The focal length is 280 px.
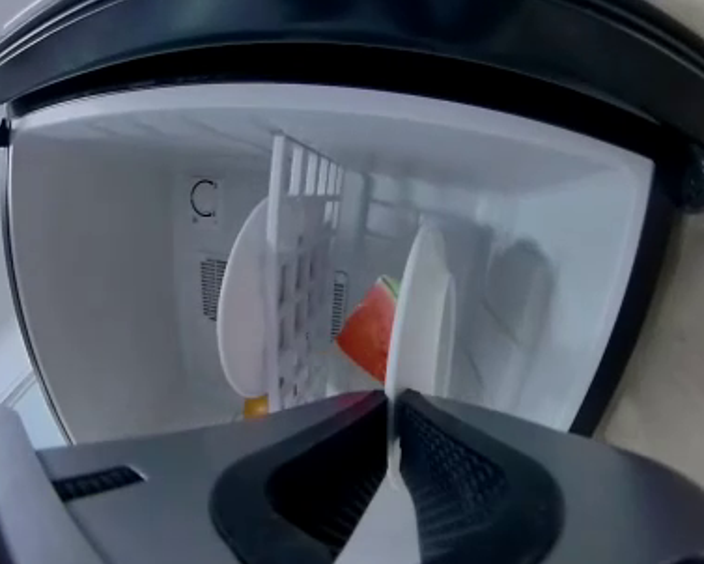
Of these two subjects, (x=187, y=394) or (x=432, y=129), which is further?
(x=187, y=394)

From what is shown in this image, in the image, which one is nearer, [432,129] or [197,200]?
[432,129]

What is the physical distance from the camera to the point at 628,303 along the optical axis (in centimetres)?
8.8

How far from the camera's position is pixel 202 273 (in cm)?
37.2

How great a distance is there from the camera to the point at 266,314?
0.17m

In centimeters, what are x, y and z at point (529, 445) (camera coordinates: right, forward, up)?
(4.6, 6.2, -4.6)

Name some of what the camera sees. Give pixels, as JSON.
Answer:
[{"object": "white plate", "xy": [419, 299]}, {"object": "wire shelf", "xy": [299, 279]}]

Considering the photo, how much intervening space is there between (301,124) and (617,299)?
164 mm

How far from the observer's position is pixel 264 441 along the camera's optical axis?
0.07 m

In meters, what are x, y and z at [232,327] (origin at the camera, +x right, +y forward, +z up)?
(-0.067, 0.157, -0.026)

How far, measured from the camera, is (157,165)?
28.9 cm

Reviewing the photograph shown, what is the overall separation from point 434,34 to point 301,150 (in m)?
0.11

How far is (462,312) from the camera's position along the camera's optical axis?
30.5 cm

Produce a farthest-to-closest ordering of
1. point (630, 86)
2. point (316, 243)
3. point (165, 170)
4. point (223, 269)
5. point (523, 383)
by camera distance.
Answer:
point (223, 269), point (165, 170), point (316, 243), point (523, 383), point (630, 86)

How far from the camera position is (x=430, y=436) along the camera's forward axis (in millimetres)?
83

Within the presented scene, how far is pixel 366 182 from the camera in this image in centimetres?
29.3

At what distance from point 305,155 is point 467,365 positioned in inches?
10.16

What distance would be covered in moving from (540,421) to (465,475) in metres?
0.11
